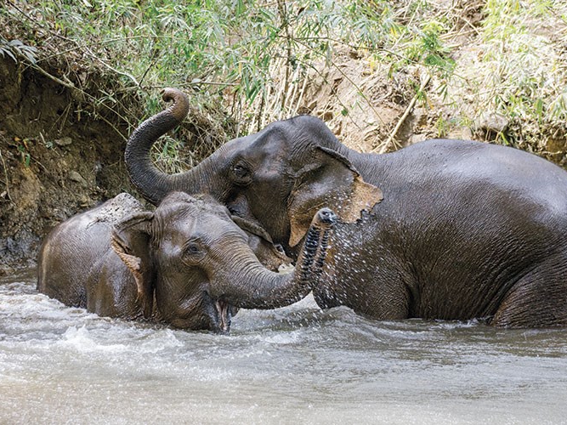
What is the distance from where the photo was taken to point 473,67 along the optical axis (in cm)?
2500

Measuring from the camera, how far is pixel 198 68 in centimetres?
2045

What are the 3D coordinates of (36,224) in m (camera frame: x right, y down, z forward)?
(-2.78, 0.14, 19.61)

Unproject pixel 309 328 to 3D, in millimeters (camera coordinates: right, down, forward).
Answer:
(170, 774, 11642)

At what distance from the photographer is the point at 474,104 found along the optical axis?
80.8 ft

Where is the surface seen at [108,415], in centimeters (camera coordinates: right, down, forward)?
(-68, 78, 675)

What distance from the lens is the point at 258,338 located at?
418 inches

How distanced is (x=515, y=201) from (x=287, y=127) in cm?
197

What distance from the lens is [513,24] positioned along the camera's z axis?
24442mm

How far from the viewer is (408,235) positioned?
40.3 feet

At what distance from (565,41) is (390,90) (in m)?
4.79

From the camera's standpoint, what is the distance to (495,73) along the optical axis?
76.4 feet

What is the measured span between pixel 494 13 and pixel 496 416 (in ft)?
55.0

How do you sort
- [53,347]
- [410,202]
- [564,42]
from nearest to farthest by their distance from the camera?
[53,347], [410,202], [564,42]

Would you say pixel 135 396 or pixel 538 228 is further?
pixel 538 228

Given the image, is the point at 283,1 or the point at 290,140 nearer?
the point at 290,140

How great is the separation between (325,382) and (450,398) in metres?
0.83

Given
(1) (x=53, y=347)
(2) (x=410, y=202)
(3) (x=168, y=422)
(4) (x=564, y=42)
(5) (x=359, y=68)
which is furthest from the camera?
(5) (x=359, y=68)

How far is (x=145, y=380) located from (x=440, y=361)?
193 cm

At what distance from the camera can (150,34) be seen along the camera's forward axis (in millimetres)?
19601

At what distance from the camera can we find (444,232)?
39.7 feet

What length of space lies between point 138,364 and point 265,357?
2.69 ft

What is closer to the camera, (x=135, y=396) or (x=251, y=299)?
(x=135, y=396)
